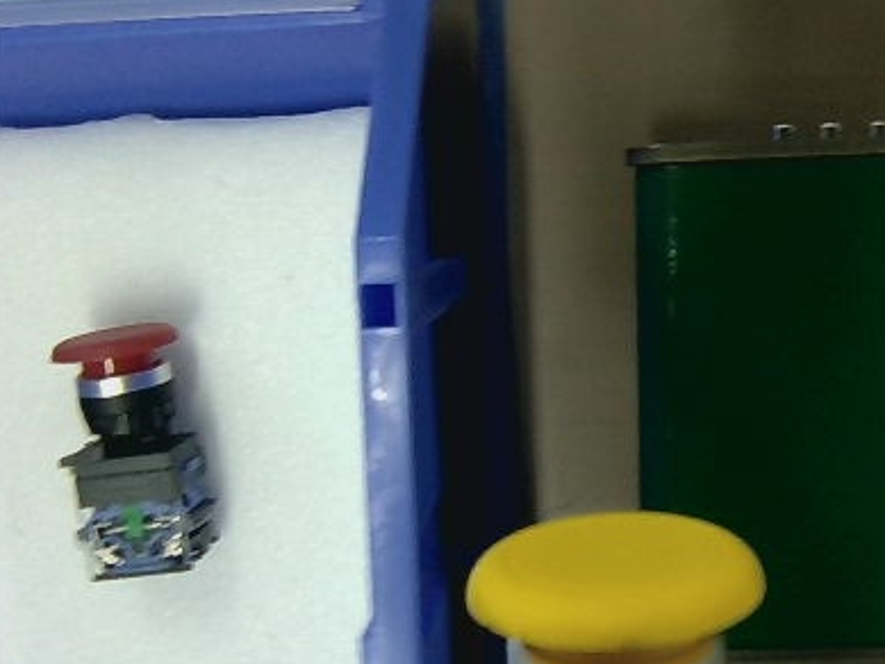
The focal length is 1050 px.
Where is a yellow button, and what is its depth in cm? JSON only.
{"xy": [601, 583], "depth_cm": 14.1}
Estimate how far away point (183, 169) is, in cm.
35.2
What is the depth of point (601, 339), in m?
0.389
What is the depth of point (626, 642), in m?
0.134
